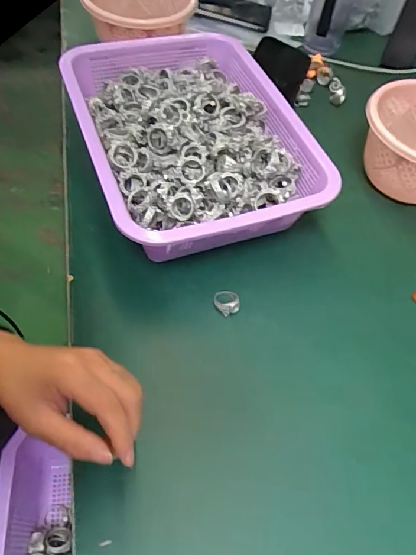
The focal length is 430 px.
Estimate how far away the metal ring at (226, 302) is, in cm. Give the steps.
Endpoints: (213, 304), (240, 304)
Physical size ≈ 2.6 cm
Apparent size = 240 - 213 = 27 px
Depth = focal length * physical size / apparent size = 430 * 2.6 / 27 = 41.4 cm
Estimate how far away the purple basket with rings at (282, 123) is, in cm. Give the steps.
Endpoints: (171, 35), (245, 240)
Physical size ≈ 24.2 cm
Apparent size = sqrt((245 - 171)^2 + (240 - 35)^2) = 218 px
Depth = focal length * physical size / apparent size = 430 * 24.2 / 218 = 47.7 cm
